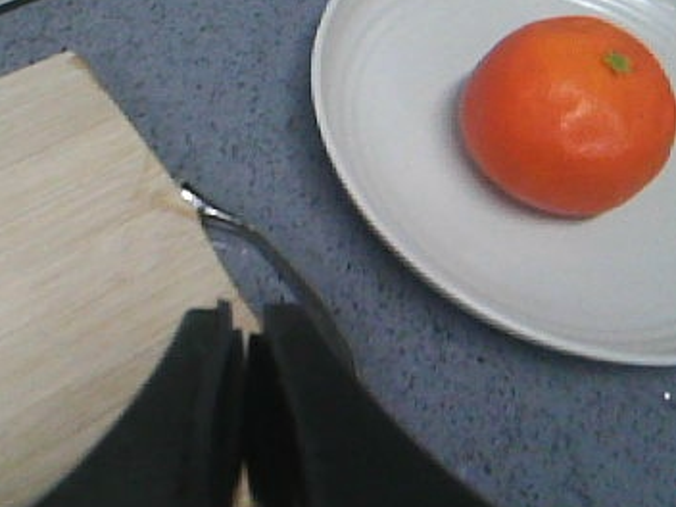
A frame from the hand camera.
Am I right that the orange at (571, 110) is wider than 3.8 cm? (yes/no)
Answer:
Yes
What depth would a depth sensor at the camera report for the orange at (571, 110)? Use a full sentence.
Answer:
The orange at (571, 110) has a depth from the camera of 30.6 cm.
